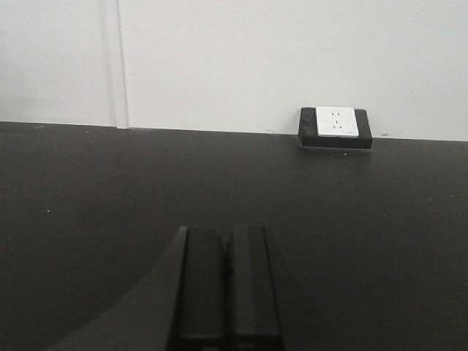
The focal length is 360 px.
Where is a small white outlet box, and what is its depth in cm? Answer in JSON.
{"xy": [335, 121], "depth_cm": 79.3}
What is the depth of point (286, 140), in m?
0.81
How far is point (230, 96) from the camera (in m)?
0.83
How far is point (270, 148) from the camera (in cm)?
75.6
